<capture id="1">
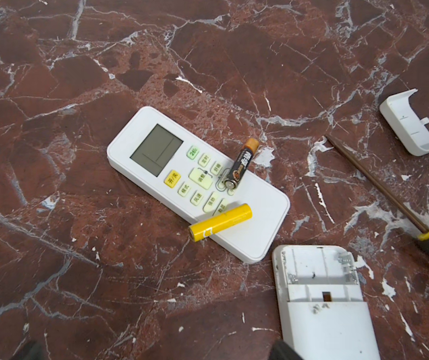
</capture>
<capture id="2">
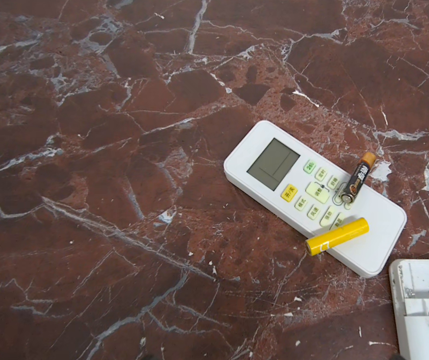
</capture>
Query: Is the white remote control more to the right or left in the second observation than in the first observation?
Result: Right.
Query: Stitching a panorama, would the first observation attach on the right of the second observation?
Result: Yes.
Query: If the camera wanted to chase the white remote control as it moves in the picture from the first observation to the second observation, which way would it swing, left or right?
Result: Right.
